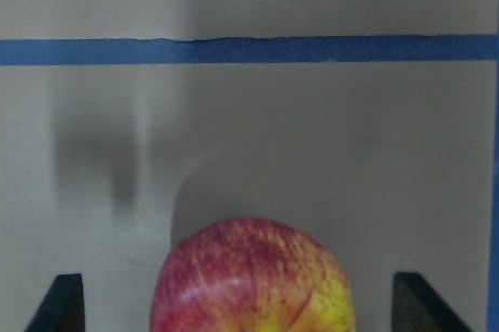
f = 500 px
What's the fingertip-to-target distance if the target is the red apple @ (x=247, y=287)? In inches, please. Answer in JSON.
Answer: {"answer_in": 0.7}
